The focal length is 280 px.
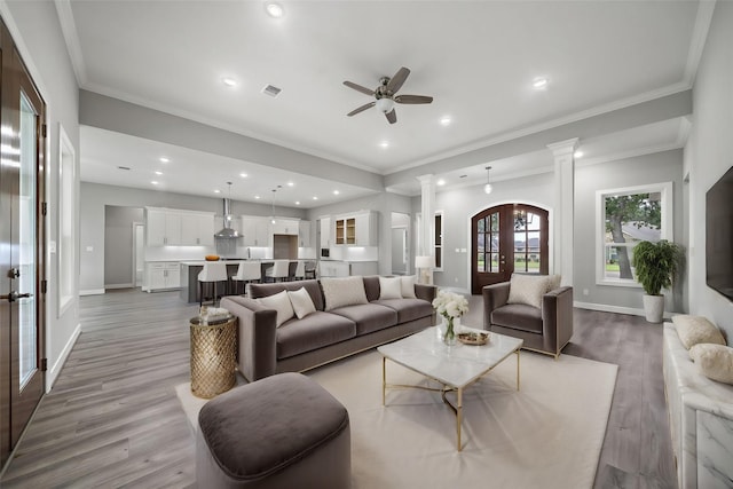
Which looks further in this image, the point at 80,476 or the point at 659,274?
the point at 659,274

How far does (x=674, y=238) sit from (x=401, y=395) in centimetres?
535

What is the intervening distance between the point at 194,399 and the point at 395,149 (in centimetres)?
484

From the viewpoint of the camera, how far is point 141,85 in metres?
3.37

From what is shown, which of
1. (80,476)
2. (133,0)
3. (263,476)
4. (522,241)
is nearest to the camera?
(263,476)

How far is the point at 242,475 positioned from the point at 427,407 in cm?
151

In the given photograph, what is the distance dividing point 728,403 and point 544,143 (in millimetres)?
3996

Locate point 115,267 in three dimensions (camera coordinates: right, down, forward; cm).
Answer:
(-734, 67, 829)

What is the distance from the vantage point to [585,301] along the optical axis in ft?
17.8

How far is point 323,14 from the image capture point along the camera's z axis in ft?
7.66

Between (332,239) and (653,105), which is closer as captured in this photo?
(653,105)

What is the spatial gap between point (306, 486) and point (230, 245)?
9.24m

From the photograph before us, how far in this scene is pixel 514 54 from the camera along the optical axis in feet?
9.20

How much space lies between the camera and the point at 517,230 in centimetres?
657

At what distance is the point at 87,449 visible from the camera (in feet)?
5.64

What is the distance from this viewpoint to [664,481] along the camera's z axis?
1.51m

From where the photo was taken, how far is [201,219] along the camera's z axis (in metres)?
8.57

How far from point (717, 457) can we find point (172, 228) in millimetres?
9892

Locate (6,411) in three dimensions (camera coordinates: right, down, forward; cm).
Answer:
(-203, 94, 160)

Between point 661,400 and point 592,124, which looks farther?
point 592,124

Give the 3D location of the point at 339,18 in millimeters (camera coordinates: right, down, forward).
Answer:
(-226, -1897, 2387)

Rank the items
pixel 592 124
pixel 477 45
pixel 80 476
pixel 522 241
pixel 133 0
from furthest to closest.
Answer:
pixel 522 241 > pixel 592 124 > pixel 477 45 > pixel 133 0 > pixel 80 476

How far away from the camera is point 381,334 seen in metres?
3.38
